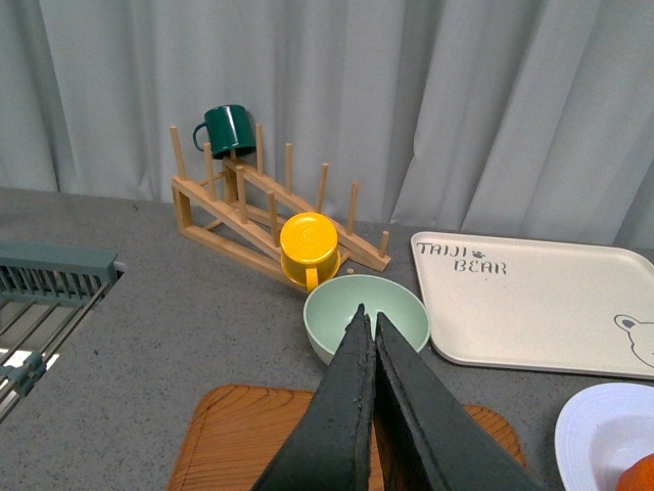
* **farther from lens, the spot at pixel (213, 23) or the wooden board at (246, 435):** The spot at pixel (213, 23)
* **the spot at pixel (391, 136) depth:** 63.9 cm
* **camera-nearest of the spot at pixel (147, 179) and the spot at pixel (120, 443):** The spot at pixel (120, 443)
